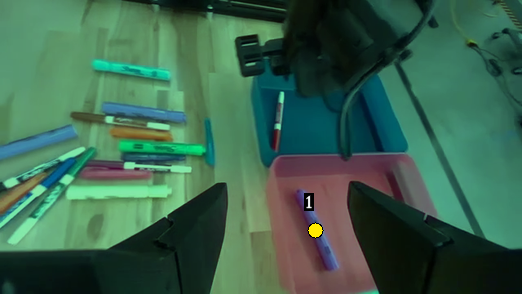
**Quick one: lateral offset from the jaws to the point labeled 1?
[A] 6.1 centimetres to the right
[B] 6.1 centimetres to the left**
A

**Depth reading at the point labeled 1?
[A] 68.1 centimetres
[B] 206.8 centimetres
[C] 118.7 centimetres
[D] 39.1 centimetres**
D

